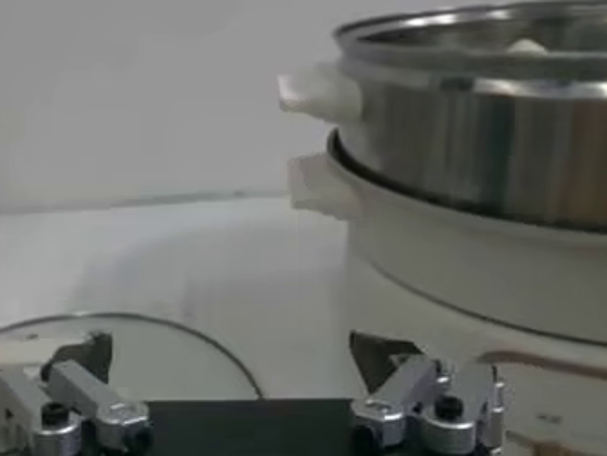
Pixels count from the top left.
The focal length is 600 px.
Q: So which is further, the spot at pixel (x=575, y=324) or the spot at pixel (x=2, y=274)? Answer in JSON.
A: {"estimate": "spot at pixel (x=2, y=274)"}
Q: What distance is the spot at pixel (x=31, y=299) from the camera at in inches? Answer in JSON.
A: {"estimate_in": 19.8}
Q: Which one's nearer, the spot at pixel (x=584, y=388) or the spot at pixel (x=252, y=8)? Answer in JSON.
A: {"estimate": "spot at pixel (x=584, y=388)"}
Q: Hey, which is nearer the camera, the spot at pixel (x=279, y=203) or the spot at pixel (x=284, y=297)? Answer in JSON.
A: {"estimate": "spot at pixel (x=284, y=297)"}
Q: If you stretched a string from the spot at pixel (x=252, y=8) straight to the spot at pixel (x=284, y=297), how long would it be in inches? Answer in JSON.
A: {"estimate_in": 12.9}
